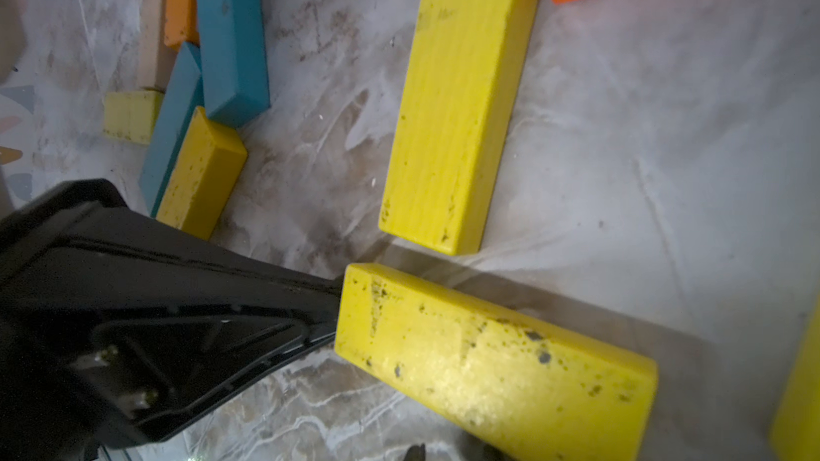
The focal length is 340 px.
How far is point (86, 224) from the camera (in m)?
0.10
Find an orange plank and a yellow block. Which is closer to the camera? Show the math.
Orange plank: at (176, 4), depth ≈ 17.0 cm
Yellow block: at (551, 394), depth ≈ 7.4 cm
Compare the depths: 7.4 < 17.0
Answer: yellow block
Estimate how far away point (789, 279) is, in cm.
6.4
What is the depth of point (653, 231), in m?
0.08
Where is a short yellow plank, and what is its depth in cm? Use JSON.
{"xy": [213, 155], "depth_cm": 15.5}
